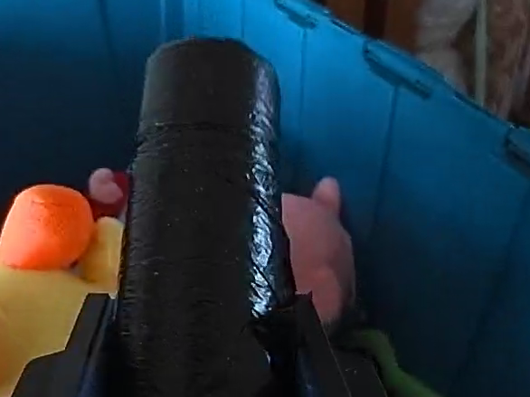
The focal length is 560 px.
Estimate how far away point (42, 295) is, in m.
0.193
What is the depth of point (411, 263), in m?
0.311
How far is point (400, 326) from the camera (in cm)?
32.9
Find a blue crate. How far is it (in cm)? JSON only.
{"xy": [514, 282], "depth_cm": 23.4}
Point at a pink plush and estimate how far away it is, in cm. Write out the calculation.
Location: (323, 262)
Endpoints: (309, 197), (335, 321)
Apparent size = sqrt((335 - 309)**2 + (321 - 197)**2) = 127 px
Physical size ~ 8.1 cm
Distance from the camera = focal length * physical size / apparent size = 560 * 8.1 / 127 = 35.7 cm
